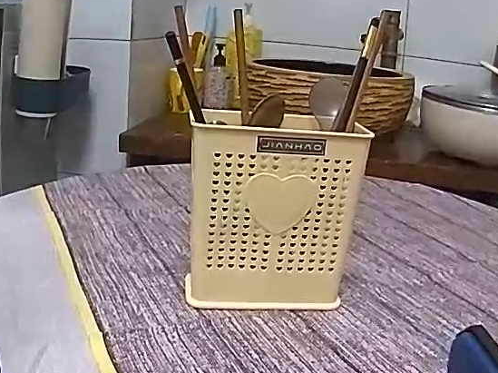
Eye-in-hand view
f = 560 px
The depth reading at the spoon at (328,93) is 473 millimeters.
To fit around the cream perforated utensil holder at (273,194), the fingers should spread 131 millimeters.
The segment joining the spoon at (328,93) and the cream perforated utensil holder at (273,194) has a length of 111 millimeters.
